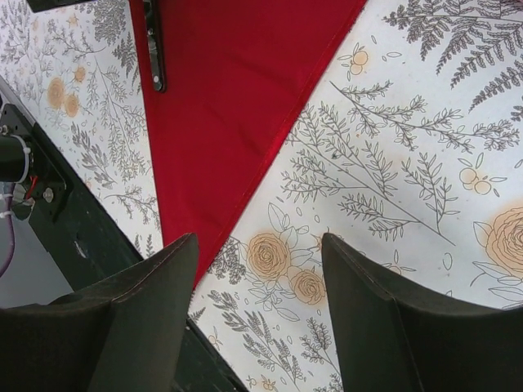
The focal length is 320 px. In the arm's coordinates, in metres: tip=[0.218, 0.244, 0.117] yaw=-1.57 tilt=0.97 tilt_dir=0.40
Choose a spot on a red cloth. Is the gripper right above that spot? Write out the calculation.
Red cloth: at (248, 60)
Where the gripper would land: (329, 224)
Error right in the image ≈ -0.068 m
Error up in the image ≈ 0.133 m
Image right, in the arm's axes = (cos(yaw), sin(yaw)) = (cos(-1.57), sin(-1.57)) = (0.001, -1.000)
Image up, in the arm's axes = (-sin(yaw), cos(yaw)) = (1.000, 0.001)
Move = error right * image right + error up * image up = -0.068 * (0.001, -1.000) + 0.133 * (1.000, 0.001) = (0.133, 0.068) m
Goal = tip + move = (0.218, 0.244) + (0.133, 0.068) = (0.351, 0.312) m
Length of the move = sqrt(0.133^2 + 0.068^2) = 0.149 m
Lined up (within 0.02 m)? 0.149 >= 0.02, so no
